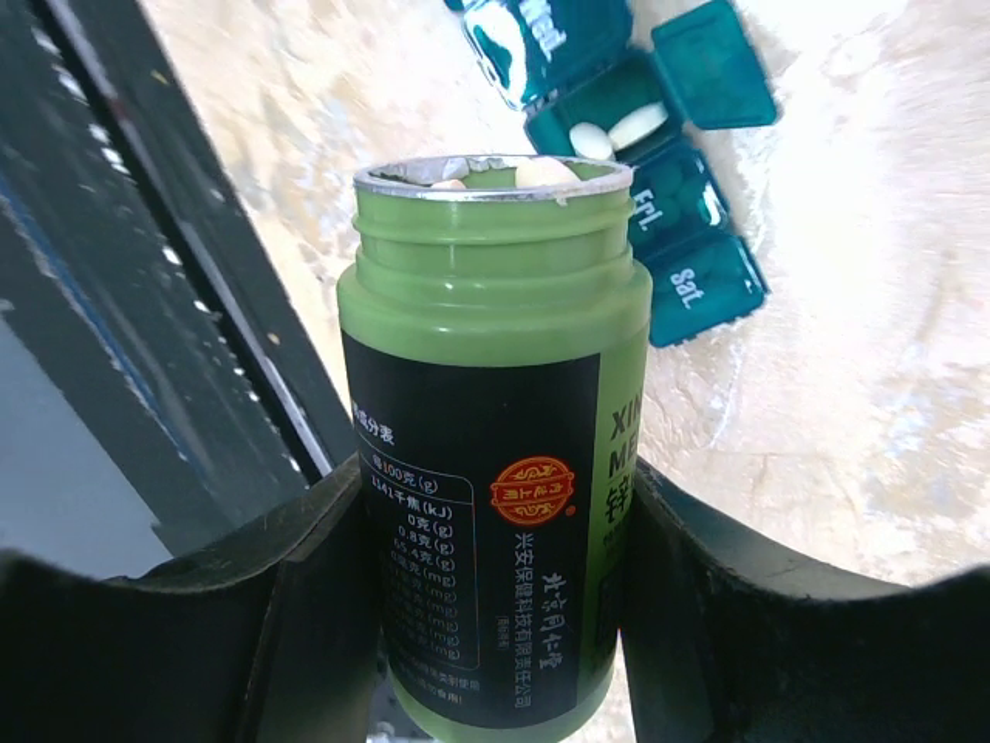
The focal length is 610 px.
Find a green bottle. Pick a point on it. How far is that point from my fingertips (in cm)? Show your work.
Where the fingertips would meet: at (501, 454), depth ≈ 14.9 cm
Green bottle: at (488, 513), depth ≈ 8.8 cm
Ahead = object depth - fingertip depth = 8.8 - 14.9 = -6.1 cm
Right of the fingertips ≈ -0.1 cm
Down from the fingertips ≈ 0.1 cm
Straight-line distance = √(ahead² + right² + down²) = √((-6.1)² + (-0.1)² + 0.1²) = 6.1 cm
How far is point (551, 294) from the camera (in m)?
0.078
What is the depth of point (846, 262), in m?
0.194
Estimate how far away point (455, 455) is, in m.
0.084
